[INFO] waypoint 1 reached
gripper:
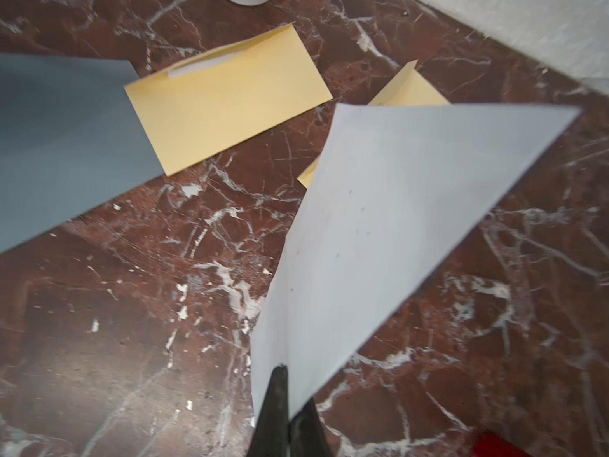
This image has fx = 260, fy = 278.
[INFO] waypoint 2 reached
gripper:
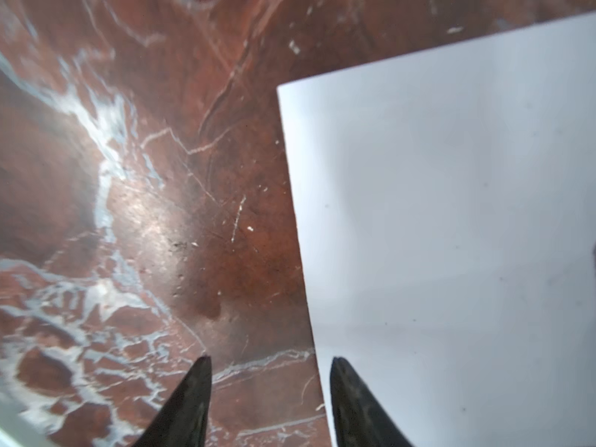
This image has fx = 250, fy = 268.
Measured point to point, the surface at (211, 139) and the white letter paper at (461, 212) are 0.112 m apart.
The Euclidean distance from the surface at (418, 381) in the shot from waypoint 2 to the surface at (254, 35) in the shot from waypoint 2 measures 0.170 m.
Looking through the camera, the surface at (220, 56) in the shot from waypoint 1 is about 0.314 m away.
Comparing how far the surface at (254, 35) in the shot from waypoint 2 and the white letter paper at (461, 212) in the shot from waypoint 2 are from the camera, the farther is the white letter paper at (461, 212) in the shot from waypoint 2.
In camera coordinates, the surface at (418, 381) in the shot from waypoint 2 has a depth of 0.142 m.
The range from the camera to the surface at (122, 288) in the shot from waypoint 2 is 0.096 m.
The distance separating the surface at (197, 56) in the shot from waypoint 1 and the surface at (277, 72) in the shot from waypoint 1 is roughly 0.097 m.
